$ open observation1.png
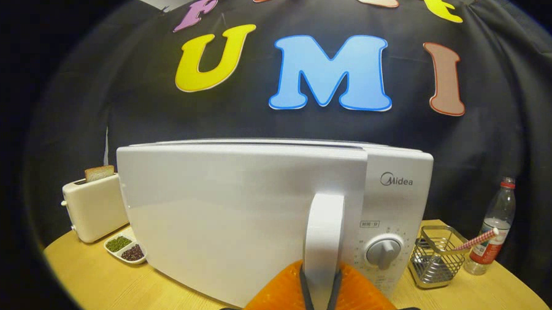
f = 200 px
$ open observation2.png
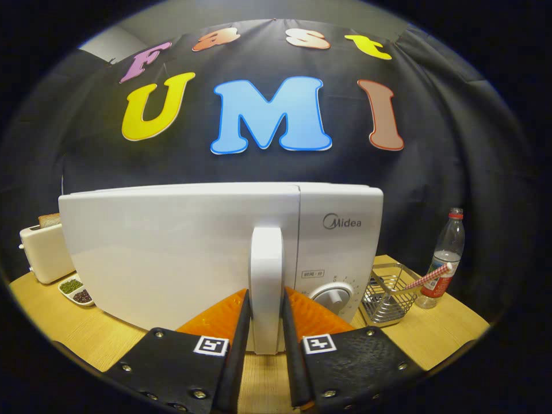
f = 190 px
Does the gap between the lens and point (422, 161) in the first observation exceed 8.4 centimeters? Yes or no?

Yes

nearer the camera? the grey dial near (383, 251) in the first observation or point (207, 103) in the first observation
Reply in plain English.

It looks like the grey dial near (383, 251) in the first observation is nearer.

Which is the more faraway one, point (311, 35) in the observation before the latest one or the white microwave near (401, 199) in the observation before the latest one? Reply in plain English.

Point (311, 35) in the observation before the latest one, it's more distant.

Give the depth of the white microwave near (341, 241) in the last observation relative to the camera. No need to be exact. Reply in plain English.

13 centimeters, roughly.

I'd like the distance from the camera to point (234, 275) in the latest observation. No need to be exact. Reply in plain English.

Its depth is about 13 centimeters.

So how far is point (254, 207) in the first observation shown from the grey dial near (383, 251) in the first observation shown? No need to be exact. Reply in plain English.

Roughly 13 centimeters in a straight line.

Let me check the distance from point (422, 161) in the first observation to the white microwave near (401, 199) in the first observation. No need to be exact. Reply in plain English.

Around 4 centimeters, point to point.

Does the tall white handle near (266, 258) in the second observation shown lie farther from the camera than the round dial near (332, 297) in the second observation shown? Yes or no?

No

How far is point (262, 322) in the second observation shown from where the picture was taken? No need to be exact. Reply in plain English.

The camera is 11 centimeters from point (262, 322) in the second observation shown.

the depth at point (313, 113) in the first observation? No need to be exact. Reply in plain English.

About 54 centimeters.

